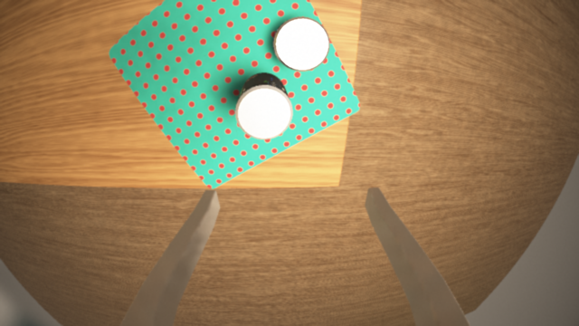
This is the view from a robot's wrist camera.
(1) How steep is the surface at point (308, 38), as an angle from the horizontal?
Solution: Approximately 0 degrees.
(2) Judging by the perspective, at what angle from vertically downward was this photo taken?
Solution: Approximately 30 degrees.
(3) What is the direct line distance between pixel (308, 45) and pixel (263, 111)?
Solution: Approximately 0.129 m.
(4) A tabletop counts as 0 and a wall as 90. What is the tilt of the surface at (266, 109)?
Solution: Approximately 0 degrees.
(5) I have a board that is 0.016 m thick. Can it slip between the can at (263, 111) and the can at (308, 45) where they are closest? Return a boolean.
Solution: True
